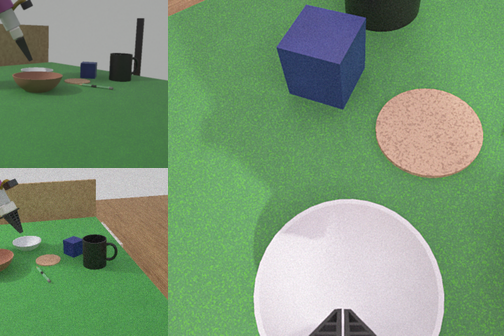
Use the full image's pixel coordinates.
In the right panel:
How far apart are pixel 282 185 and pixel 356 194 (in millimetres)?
61

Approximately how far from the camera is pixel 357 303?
218 mm

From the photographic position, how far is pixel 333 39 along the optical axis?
0.263m

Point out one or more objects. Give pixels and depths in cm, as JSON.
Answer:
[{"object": "cube", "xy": [323, 55], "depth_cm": 25.6}, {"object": "bowl", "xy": [349, 273], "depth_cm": 22.7}, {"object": "coaster", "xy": [429, 133], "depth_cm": 27.6}]

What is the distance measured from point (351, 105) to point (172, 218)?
0.178m

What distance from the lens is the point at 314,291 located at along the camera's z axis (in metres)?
0.223

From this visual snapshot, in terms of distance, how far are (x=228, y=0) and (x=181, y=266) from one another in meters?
0.307

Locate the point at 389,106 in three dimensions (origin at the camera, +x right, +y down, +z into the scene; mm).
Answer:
(47, -55, 292)

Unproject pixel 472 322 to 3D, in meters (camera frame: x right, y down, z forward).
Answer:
(0.089, 0.100, 0.212)

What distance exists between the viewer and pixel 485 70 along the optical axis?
12.20 inches

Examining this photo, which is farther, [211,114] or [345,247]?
[211,114]

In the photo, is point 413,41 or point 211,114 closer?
point 211,114

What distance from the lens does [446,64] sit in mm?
316

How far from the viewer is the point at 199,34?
0.361 m

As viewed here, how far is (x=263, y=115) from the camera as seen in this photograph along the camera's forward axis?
302mm

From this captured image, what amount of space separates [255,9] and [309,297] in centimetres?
31.9

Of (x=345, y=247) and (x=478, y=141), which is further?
(x=478, y=141)

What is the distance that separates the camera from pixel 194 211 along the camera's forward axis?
26.1 centimetres
